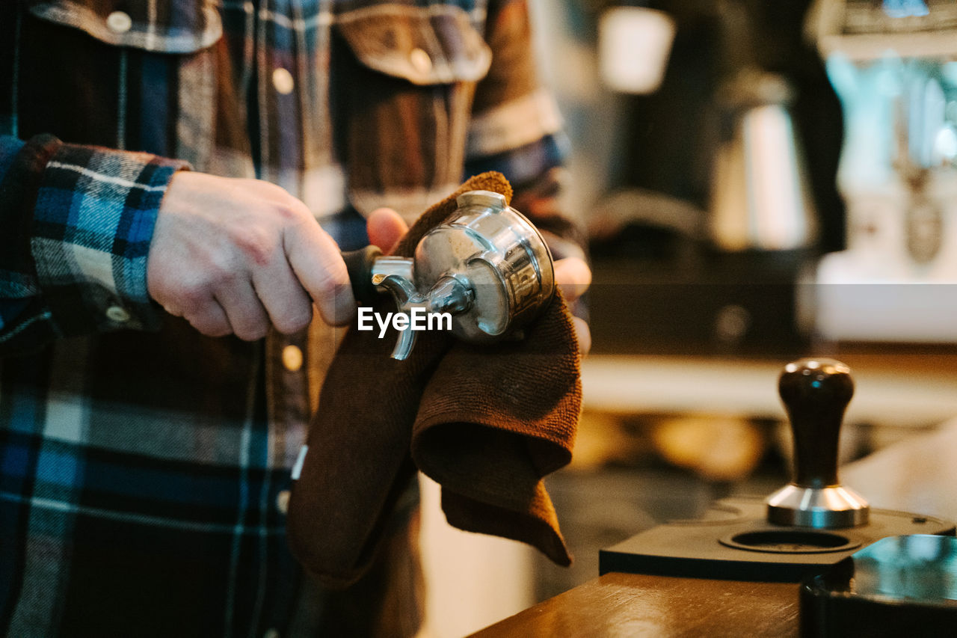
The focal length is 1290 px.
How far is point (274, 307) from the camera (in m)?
0.663
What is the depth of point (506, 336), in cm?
63.0
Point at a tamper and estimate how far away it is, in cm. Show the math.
Position in the image: (816, 449)
Endpoints: (816, 360), (817, 527)
Size in the image = sqrt((817 - 816)^2 + (527 - 360)^2) = 167 px
Physical size ≈ 9.6 cm
Depth = focal length * physical size / size in the image = 1290 * 9.6 / 167 = 74.2 cm
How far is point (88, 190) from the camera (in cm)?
69.2
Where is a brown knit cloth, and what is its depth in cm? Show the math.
Position in the image: (439, 431)
Endpoints: (293, 549), (568, 324)
Size in the image = sqrt((568 - 293)^2 + (549 - 324)^2) = 355 px
Physical size ≈ 18.3 cm
Depth = focal length * physical size / size in the image = 1290 * 18.3 / 355 = 66.5 cm
